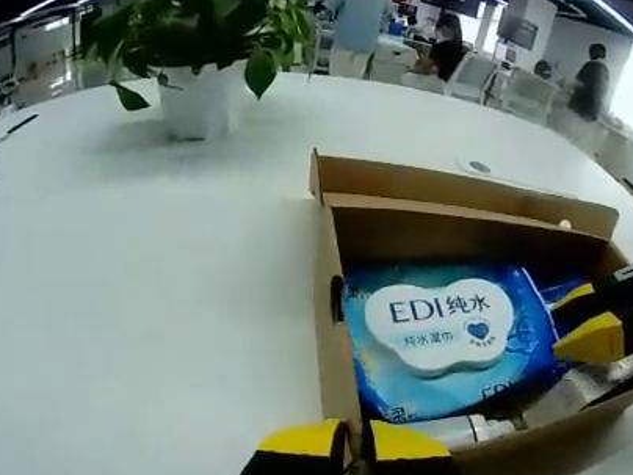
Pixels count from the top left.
**Find the distance between the spot at 390,151 and the camera.**
20.6 inches.

**Let me know the depth of the spot at 624,159.**
113.0 inches.

**Could you estimate how far the spot at 563,469 is from the camera?**
5.8 inches.

**What's the depth to the spot at 307,13?**
16.5 inches.

**Who is nearer to the camera, the spot at 365,113 or the spot at 478,424?**
The spot at 478,424.

**Judge whether the spot at 516,60 lies more than 51 inches away from the camera.**
Yes.

**What's the 3D distance the spot at 478,424 to the spot at 390,151?**
17.6 inches.

